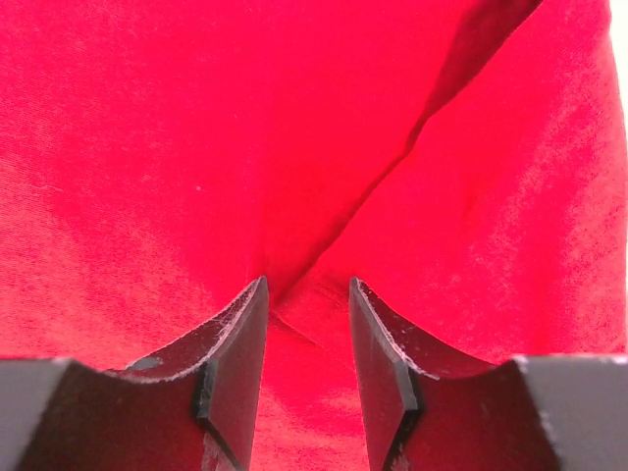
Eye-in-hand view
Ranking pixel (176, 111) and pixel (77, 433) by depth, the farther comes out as pixel (176, 111).
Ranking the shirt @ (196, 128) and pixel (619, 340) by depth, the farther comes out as pixel (619, 340).
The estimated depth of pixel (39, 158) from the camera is 5.1 inches.
